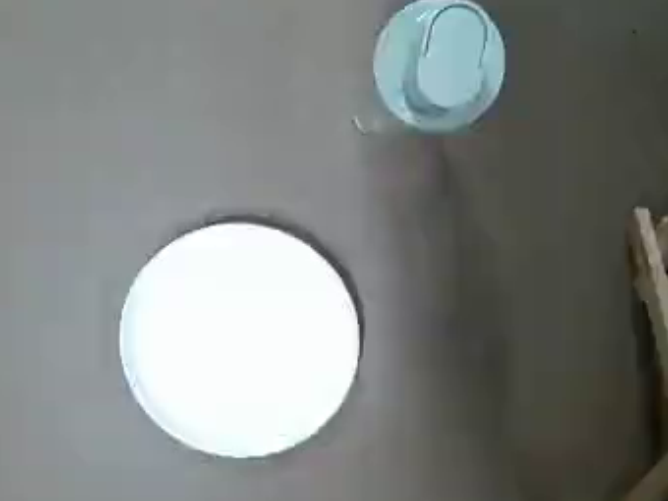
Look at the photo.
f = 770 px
the spot at (505, 2) camera distance:
22.7 inches.
the spot at (649, 478) vs the pale plate located at (244, 336) farther:
The pale plate located at (244, 336).
estimated 3D distance, the pale plate located at (244, 336) to the spot at (338, 175):
5.7 inches.
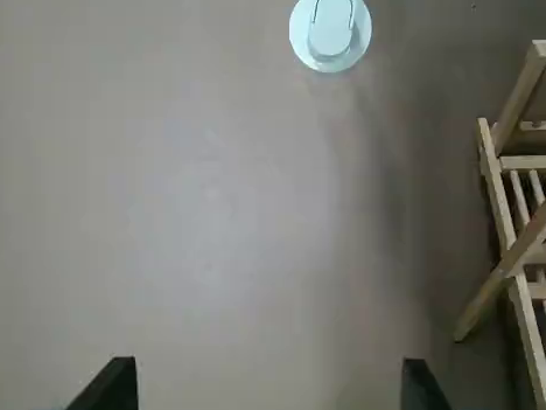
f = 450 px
the brown table located at (154, 190) camera distance:
23.5 inches.
the spot at (96, 394) vs the spot at (63, 289) farther:
The spot at (63, 289).
estimated 3D distance, the spot at (63, 205) to the brown table located at (154, 190):
4.9 inches.
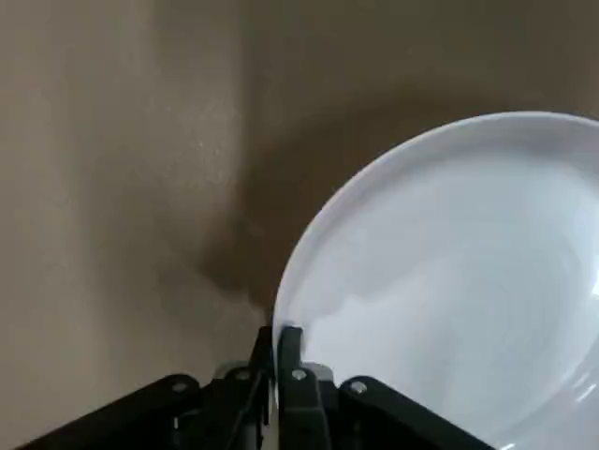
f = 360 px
the pale plate located at (450, 282) camera distance:
6.1 inches.
the spot at (36, 312) vs the spot at (435, 425) farther:
The spot at (36, 312).
estimated 3D distance, the pale plate located at (450, 282) to the spot at (445, 48):
3.7 inches.
